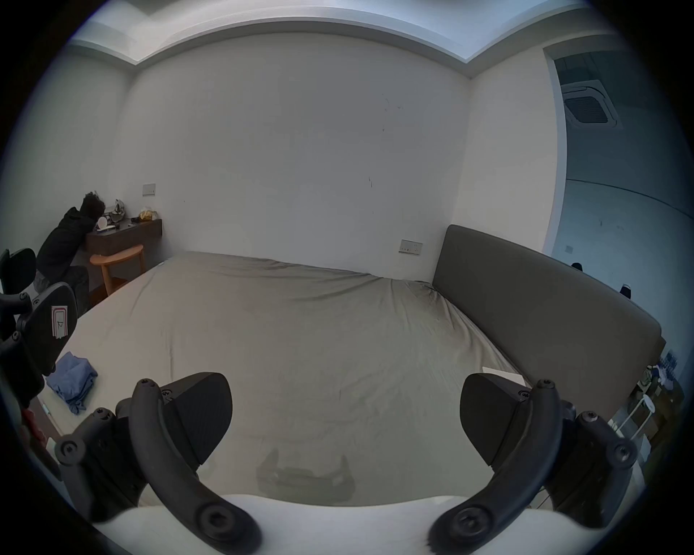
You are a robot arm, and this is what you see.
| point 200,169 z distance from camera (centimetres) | 109.6 |
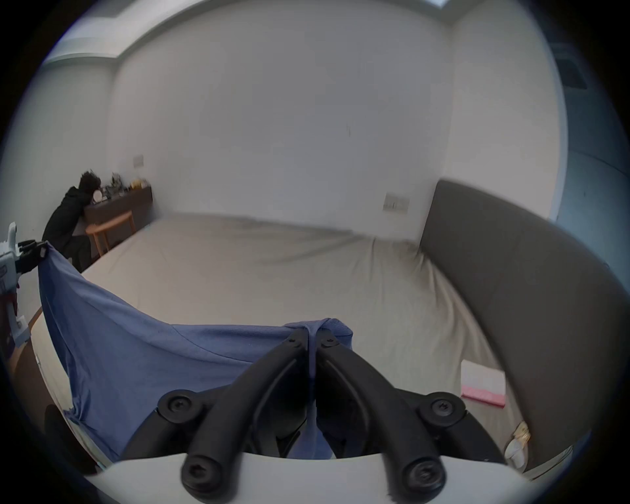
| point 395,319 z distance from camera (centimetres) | 59.4 |
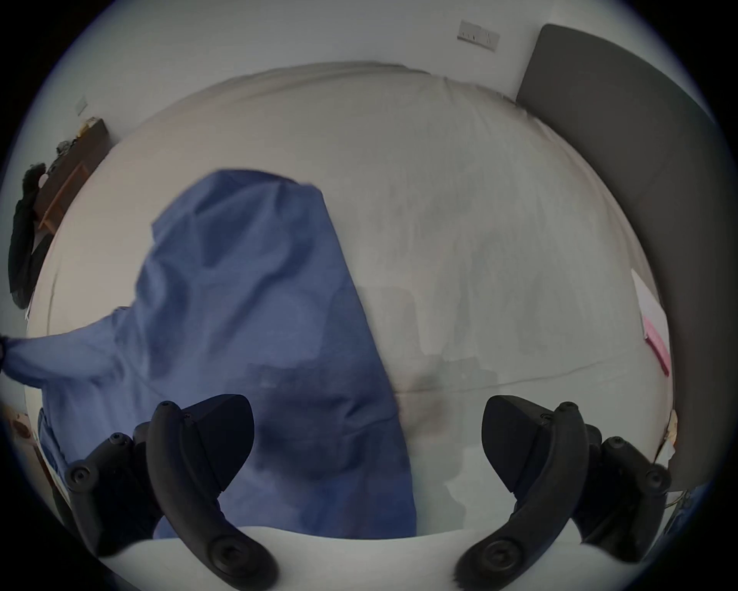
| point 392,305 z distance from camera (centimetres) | 13.9 |
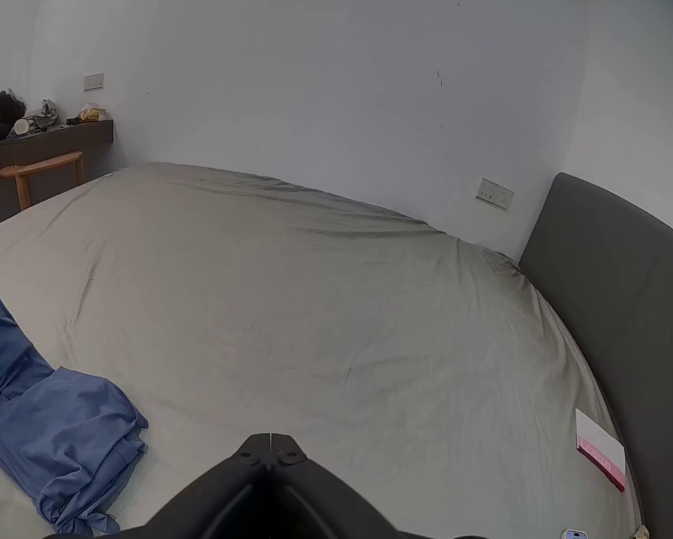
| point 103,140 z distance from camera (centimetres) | 122.7 |
